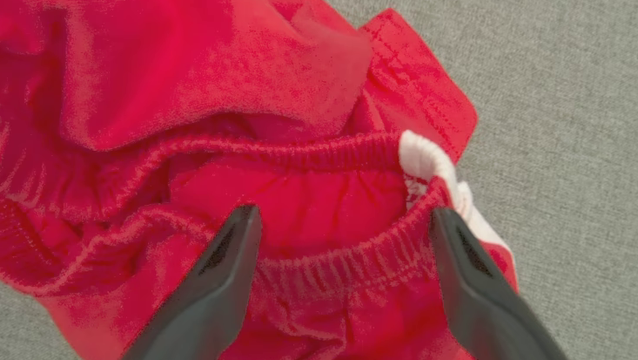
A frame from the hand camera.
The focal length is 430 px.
what depth is the elastic waistband at <332, 262> at
(A) 58 millimeters
(B) 218 millimeters
(C) 422 millimeters
(D) 113 millimeters
D
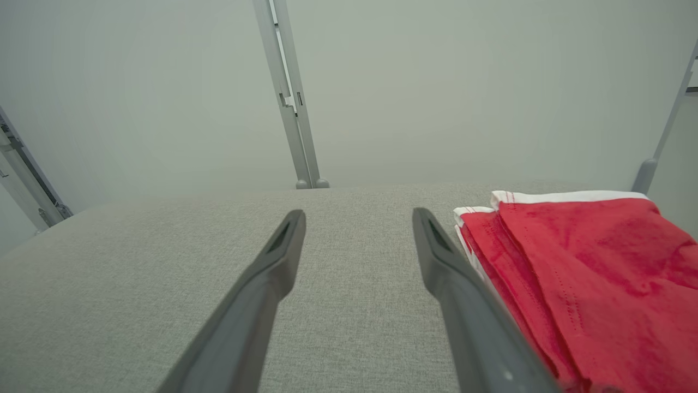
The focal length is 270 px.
what depth is the garment at <589, 278> at
(A) 123 millimeters
(B) 173 millimeters
B
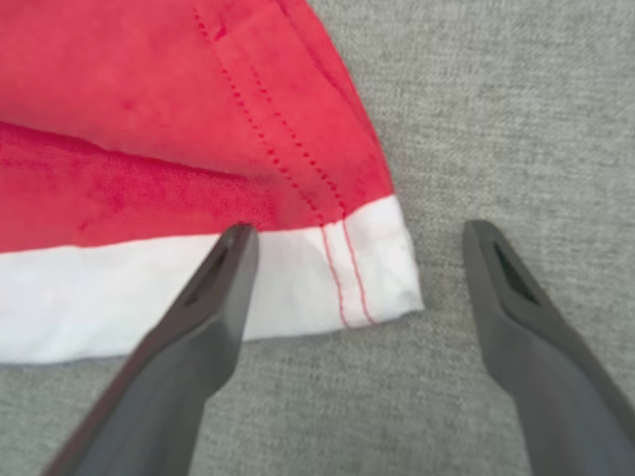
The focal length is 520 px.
what depth is the spot at pixel <575, 395> at
(A) 67 millimeters
(B) 271 millimeters
(C) 134 millimeters
A
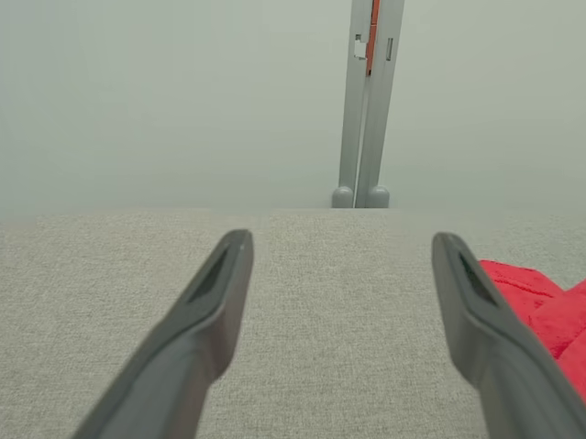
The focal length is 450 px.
what depth is the spot at pixel <558, 269> at
(A) 379 millimeters
(B) 757 millimeters
A
